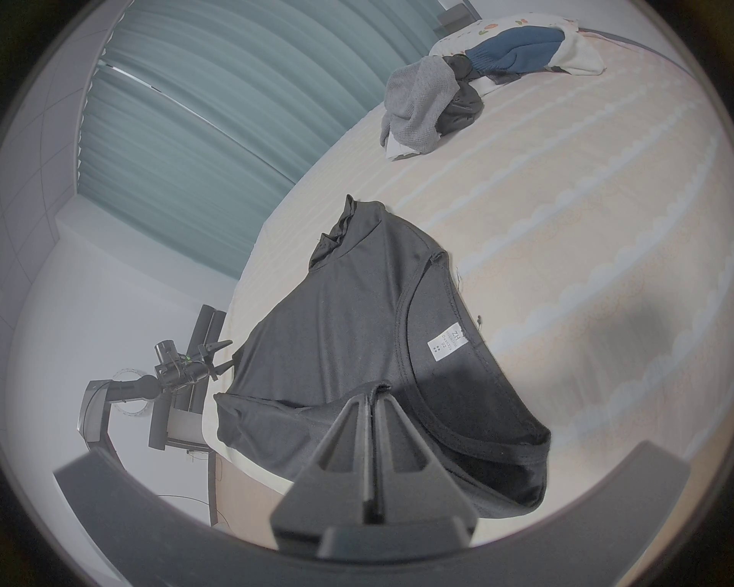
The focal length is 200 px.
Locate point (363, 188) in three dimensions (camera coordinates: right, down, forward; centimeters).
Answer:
(-0.6, -22.0, 38.6)

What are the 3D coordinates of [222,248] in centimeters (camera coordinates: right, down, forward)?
(-163.7, -51.0, 192.0)

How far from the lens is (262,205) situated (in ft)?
5.115

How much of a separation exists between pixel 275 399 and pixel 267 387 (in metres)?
0.041

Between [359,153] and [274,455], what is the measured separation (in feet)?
2.482

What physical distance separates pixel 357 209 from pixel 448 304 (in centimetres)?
25.7

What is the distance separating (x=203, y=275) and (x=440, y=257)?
2864mm

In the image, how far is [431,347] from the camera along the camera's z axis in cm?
16.3

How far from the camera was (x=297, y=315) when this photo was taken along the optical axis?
0.338 metres

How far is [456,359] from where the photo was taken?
0.472ft

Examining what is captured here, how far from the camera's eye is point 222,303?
215.8 cm

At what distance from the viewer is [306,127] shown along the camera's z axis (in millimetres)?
1101

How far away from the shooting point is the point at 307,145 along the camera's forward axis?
3.944ft

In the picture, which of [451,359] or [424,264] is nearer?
[451,359]

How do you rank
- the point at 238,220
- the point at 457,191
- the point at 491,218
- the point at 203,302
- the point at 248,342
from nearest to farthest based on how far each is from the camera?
the point at 491,218 → the point at 457,191 → the point at 248,342 → the point at 238,220 → the point at 203,302

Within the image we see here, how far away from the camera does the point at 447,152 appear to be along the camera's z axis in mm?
255

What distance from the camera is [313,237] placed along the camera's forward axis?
18.02 inches

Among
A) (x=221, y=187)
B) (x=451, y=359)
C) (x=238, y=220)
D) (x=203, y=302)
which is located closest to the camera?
(x=451, y=359)

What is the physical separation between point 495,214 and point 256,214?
1.978 m

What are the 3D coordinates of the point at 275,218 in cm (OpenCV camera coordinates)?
(-54.7, -45.3, 108.2)

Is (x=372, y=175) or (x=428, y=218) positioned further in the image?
(x=372, y=175)

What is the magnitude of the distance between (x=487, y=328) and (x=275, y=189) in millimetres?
1816

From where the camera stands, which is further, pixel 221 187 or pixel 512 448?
pixel 221 187
